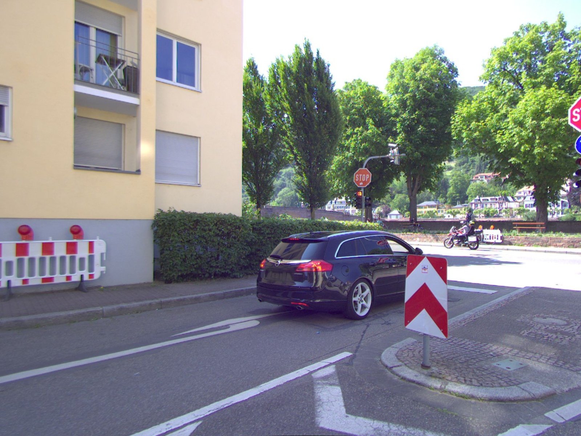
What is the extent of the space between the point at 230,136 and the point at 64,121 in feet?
16.2

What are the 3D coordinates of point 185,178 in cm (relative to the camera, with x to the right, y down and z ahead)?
(-315, -115, 1101)

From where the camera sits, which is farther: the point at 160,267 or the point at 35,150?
the point at 160,267

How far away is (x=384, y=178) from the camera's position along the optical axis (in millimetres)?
39524

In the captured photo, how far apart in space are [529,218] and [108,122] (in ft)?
108

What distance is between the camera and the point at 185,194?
1088cm

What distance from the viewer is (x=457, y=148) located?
95.5 feet

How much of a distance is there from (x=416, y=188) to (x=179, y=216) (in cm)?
3209

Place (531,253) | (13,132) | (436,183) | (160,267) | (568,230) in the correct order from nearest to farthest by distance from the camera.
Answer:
(13,132)
(160,267)
(531,253)
(568,230)
(436,183)

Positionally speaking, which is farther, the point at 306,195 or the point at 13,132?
the point at 306,195

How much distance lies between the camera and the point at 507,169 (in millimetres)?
29458

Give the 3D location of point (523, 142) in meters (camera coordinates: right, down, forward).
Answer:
(15.53, -4.84, 22.99)

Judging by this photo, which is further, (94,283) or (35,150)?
(94,283)

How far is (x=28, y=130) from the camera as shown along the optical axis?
752 centimetres

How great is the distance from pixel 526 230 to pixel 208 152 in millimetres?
23703

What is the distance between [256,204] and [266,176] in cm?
181

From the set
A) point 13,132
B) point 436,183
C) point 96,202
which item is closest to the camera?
point 13,132

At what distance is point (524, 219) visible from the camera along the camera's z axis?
25.2 metres

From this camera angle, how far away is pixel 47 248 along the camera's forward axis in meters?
7.46

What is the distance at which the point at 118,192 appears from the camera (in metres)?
8.54

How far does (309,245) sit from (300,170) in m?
13.5

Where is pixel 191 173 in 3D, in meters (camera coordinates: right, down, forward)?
(-3.02, -1.29, 11.11)

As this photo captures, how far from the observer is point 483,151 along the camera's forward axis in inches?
1108
